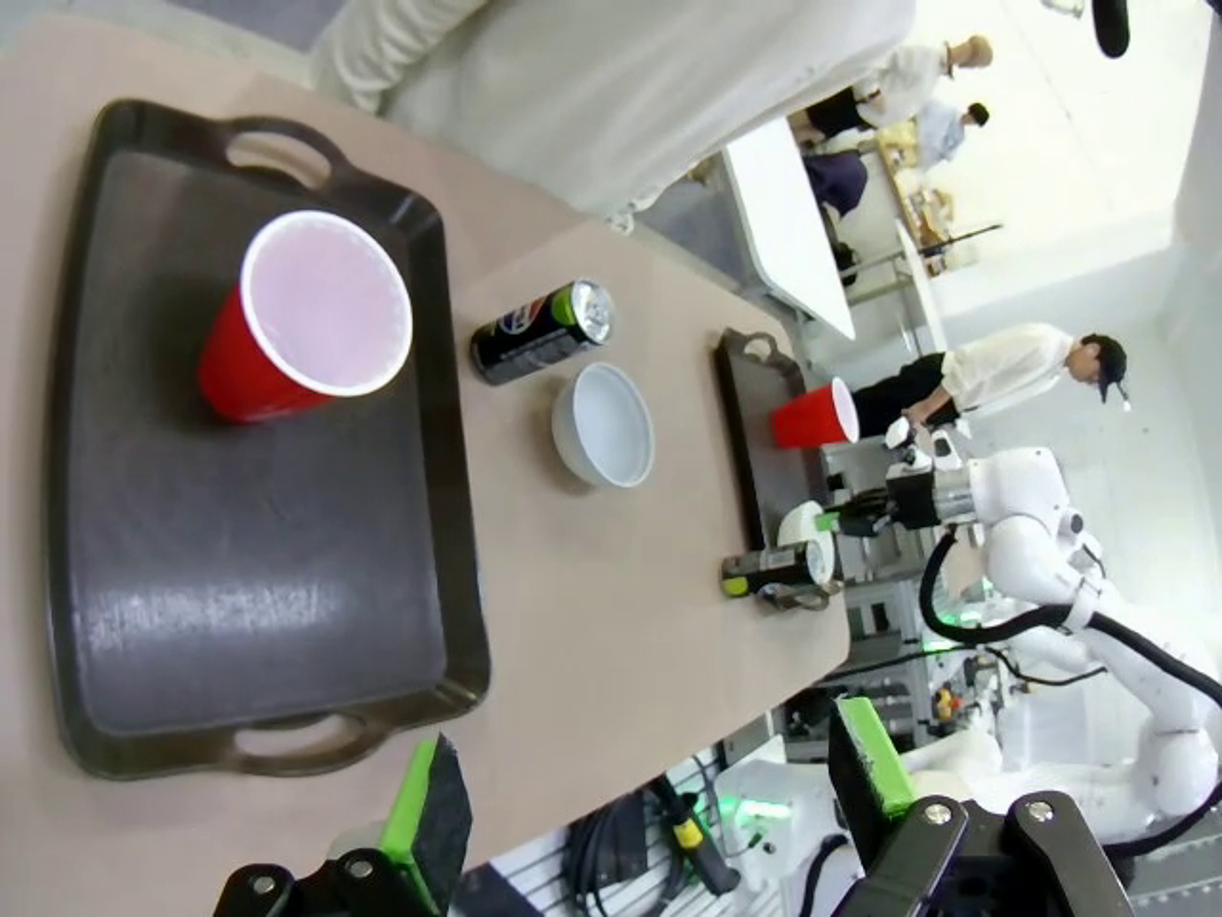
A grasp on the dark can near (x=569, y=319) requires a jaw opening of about 48 mm.
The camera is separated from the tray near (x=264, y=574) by 360 mm.
